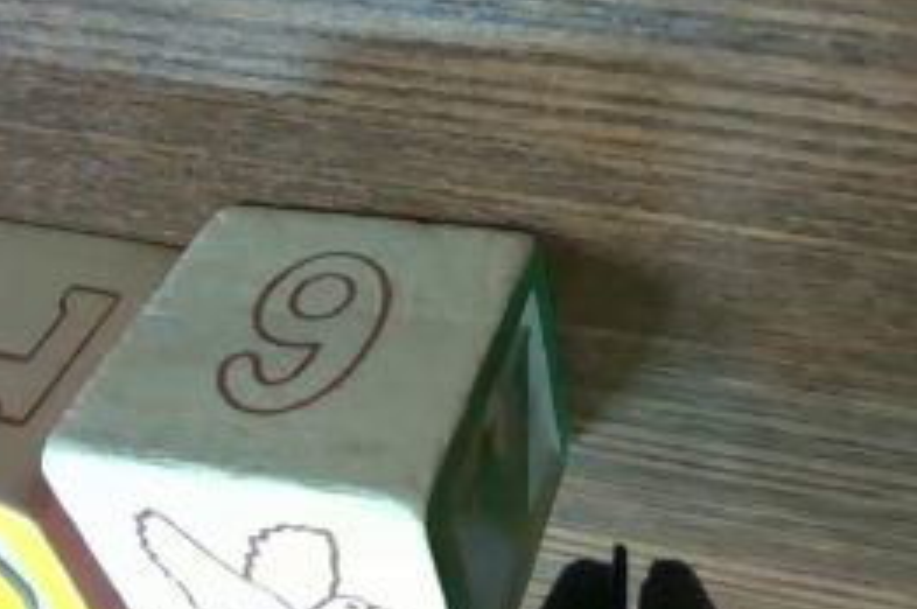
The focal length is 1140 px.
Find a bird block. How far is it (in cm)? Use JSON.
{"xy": [302, 463], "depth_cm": 8.0}
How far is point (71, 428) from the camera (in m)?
0.083
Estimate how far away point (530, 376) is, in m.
0.097
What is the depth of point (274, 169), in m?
0.099
